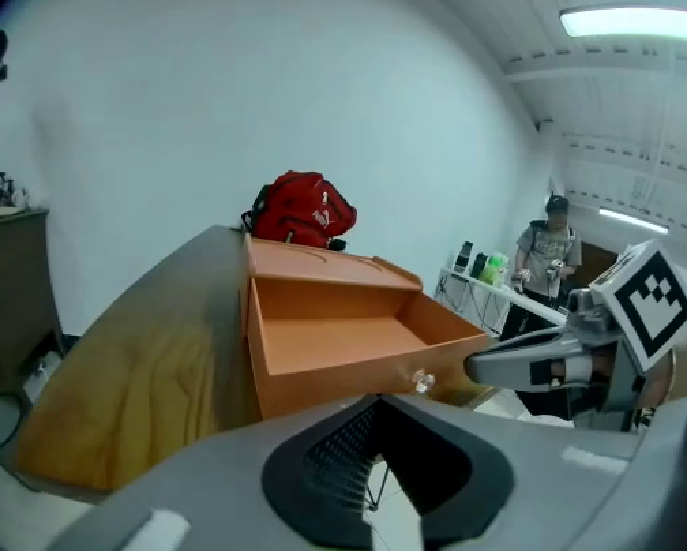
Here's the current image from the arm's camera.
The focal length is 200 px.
Input: how far away is the surface at (311, 291) from the camera in this shot
A. 24 cm
B. 16 cm
Output: A
Input: For this image, determine the depth of the surface at (372, 351).
A. 5 cm
B. 2 cm
C. 11 cm
D. 23 cm
Output: D
Input: Tell me the distance from the viewpoint to the surface at (243, 220).
A. 82 cm
B. 42 cm
Output: A
Input: Pick the nearer of the surface at (417, 332) and the surface at (293, 117).
A. the surface at (417, 332)
B. the surface at (293, 117)
Output: A
Input: Is the surface at (451, 237) further away from the camera than the surface at (385, 375)?
A. Yes
B. No
Output: A
Input: How much is the distance from the surface at (451, 237) to the surface at (372, 351)?
A. 291 cm
B. 412 cm
C. 145 cm
D. 205 cm
Output: C
